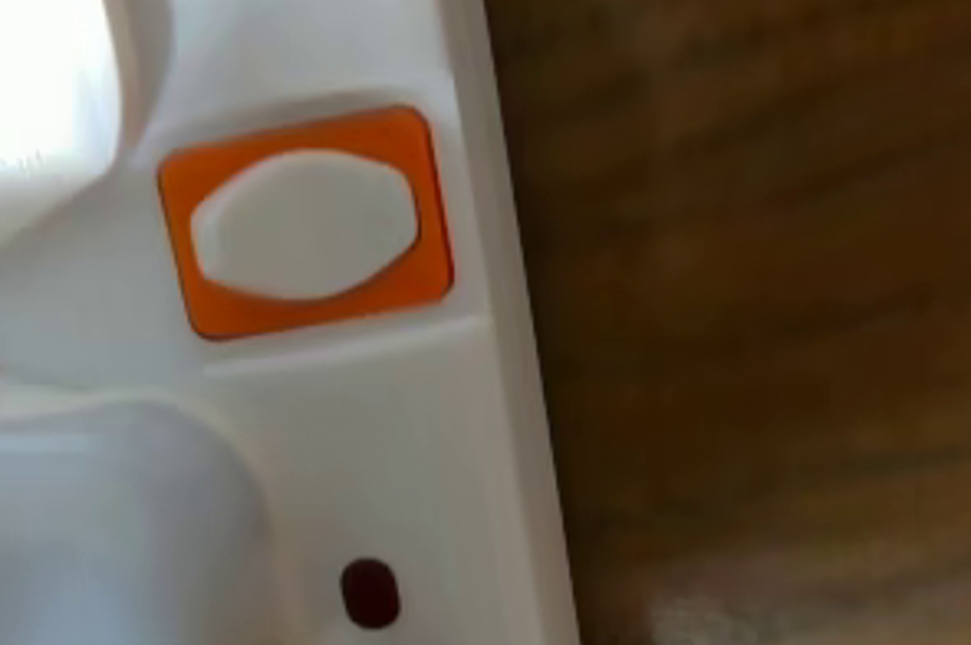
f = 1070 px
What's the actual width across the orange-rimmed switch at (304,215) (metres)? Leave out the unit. 0.015
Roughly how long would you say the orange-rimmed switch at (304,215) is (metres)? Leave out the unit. 0.022
